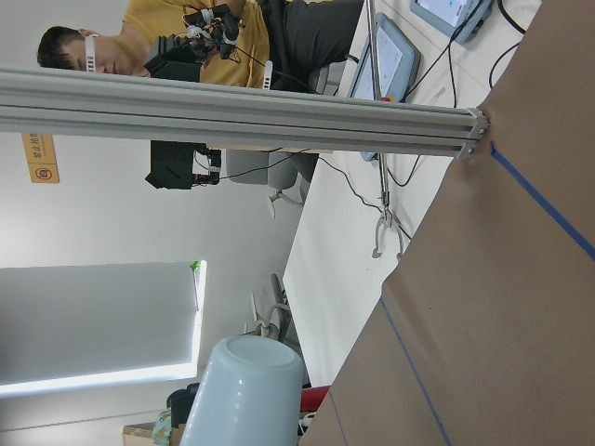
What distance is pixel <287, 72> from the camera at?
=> 1562 mm
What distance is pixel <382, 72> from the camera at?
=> 1008 mm
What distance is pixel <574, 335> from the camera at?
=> 475 mm
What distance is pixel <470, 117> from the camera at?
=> 574 mm
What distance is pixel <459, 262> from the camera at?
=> 651 mm
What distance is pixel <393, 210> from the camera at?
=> 1027 mm
